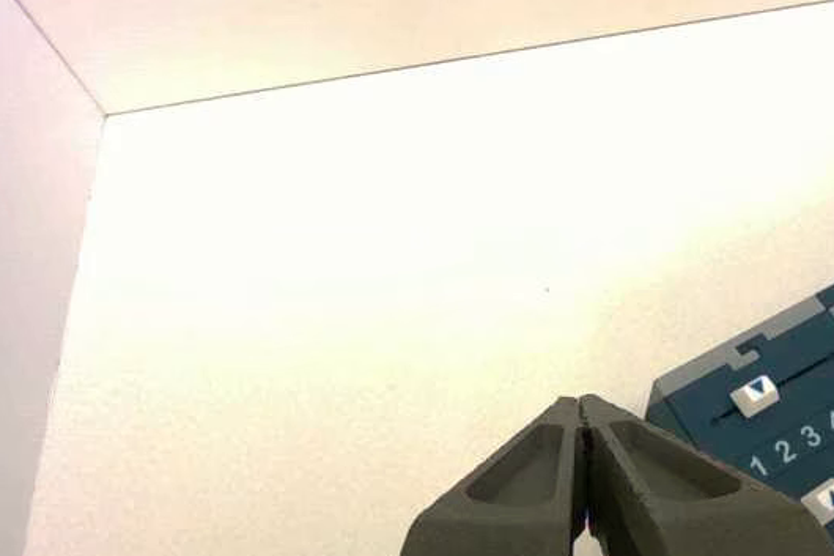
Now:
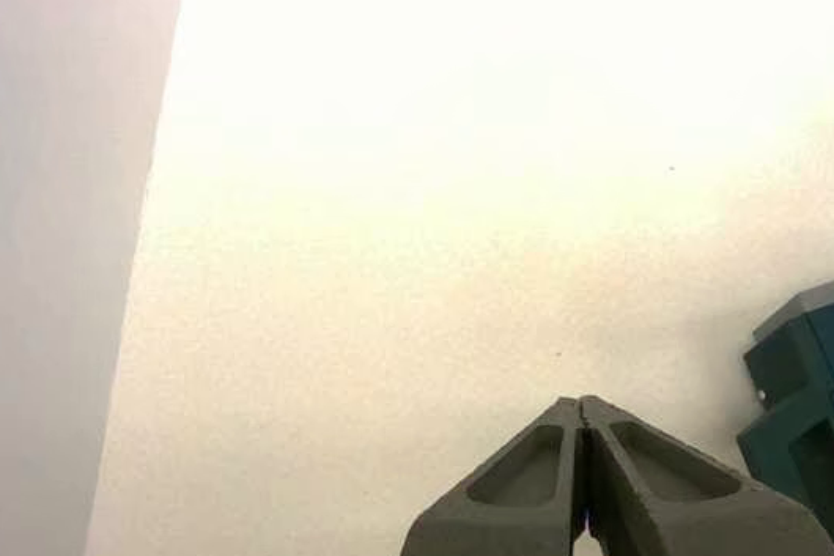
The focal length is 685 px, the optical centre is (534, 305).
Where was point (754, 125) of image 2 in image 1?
[616, 238]
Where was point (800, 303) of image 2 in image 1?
[658, 389]
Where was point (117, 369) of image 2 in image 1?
out of view
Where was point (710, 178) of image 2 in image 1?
[583, 292]
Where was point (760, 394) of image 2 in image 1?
hidden
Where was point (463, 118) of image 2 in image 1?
[350, 275]
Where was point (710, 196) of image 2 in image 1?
[586, 307]
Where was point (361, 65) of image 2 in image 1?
[252, 242]
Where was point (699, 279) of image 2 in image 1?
[586, 386]
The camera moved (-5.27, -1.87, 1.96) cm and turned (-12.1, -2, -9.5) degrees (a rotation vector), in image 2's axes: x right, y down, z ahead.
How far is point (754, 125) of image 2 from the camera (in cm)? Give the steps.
Same point in image 1: (616, 238)
Lens distortion: small
With the camera's turn undone = (616, 238) rotated by (12.1, 2, 9.5) degrees = (667, 104)
Disparity in x = 667 - 754 = -87 px
Pixels from centre = 667 - 534 = 133 px
Depth = (focal length × move right - pixels from centre × move ahead) / disparity = (685 × (-5.27) - 133 × 1.96) / (-87) = (-3609.95 - 260.68) / (-87) = -3870.63 / (-87) = 44.5 cm
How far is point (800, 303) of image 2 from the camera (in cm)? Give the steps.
Same point in image 1: (658, 389)
Lens distortion: small
With the camera's turn undone = (658, 389) rotated by (12.1, 2, 9.5) degrees = (678, 266)
Disparity in x = 678 - 800 = -122 px
Pixels from centre = 678 - 534 = 144 px
Depth = (focal length × move right - pixels from centre × move ahead) / disparity = (685 × (-5.27) - 144 × 1.96) / (-122) = (-3609.95 - 282.24) / (-122) = -3892.19 / (-122) = 31.9 cm
